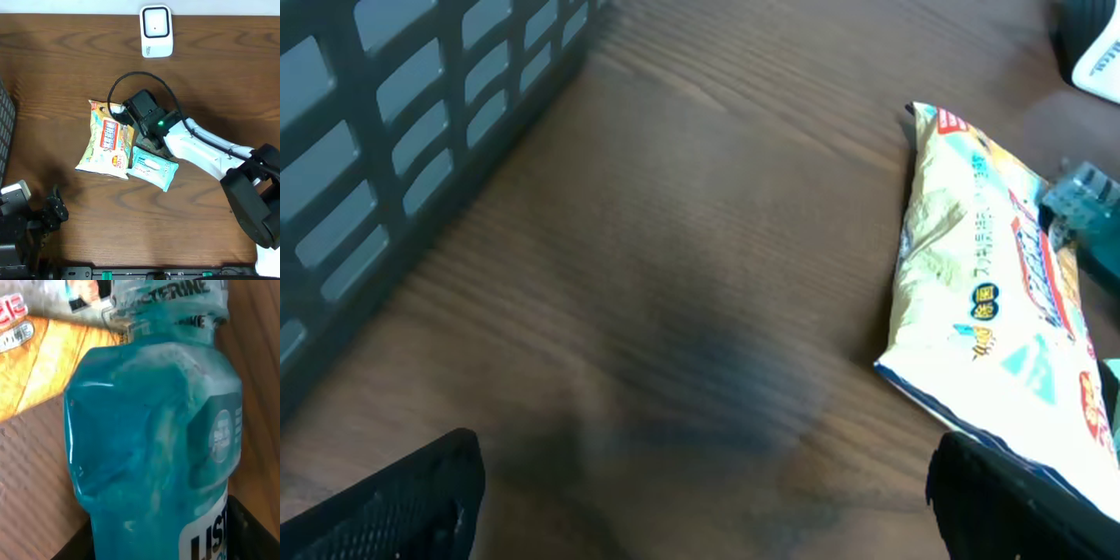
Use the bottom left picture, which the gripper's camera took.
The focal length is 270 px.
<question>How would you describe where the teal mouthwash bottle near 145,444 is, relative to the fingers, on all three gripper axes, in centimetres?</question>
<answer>left 0.3 cm, up 4.3 cm and back 2.0 cm</answer>
